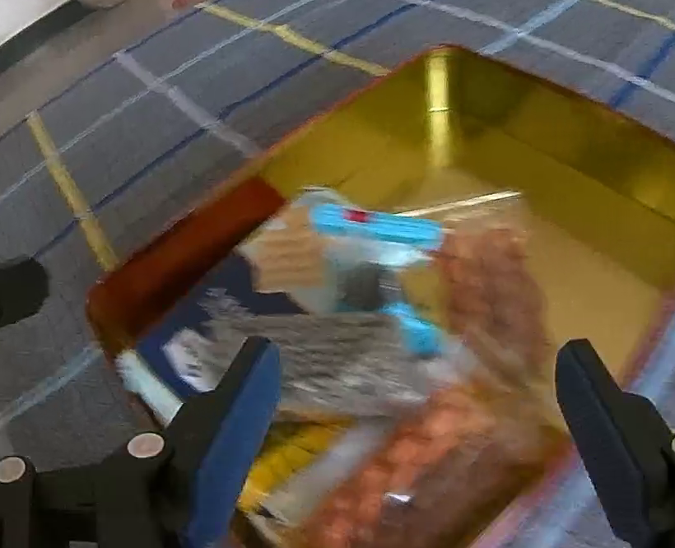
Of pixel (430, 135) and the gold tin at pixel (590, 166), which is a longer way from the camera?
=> pixel (430, 135)
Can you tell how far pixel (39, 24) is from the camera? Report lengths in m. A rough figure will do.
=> approximately 2.27 m
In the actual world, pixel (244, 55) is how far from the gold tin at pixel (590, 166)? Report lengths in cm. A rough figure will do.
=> approximately 29 cm
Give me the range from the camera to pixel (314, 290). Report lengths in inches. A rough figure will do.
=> approximately 8 in
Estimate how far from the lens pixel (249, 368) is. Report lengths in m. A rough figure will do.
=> approximately 0.10 m
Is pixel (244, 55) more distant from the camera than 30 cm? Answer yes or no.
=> yes
